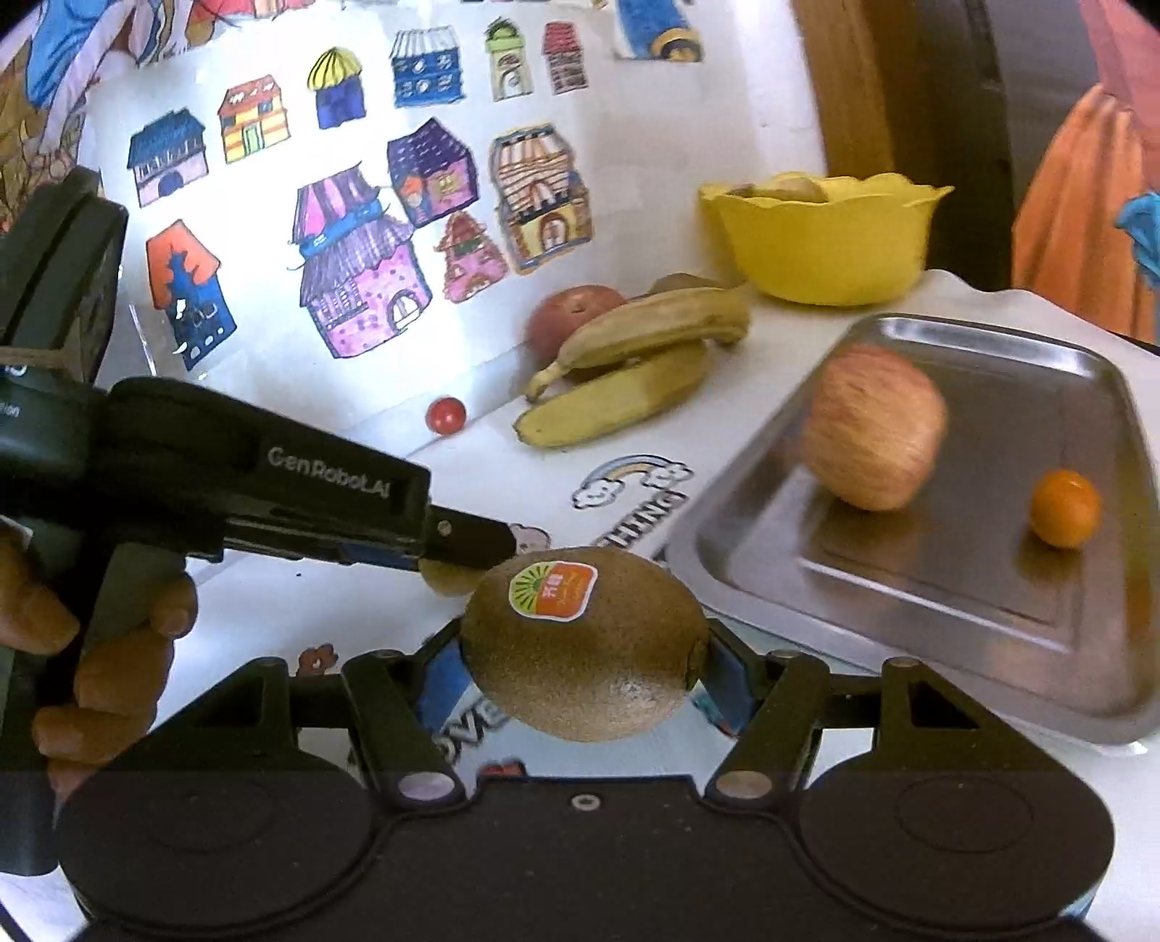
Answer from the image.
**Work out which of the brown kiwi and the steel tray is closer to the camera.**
the brown kiwi

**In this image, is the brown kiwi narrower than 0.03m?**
no

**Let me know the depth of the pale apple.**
about 0.18m

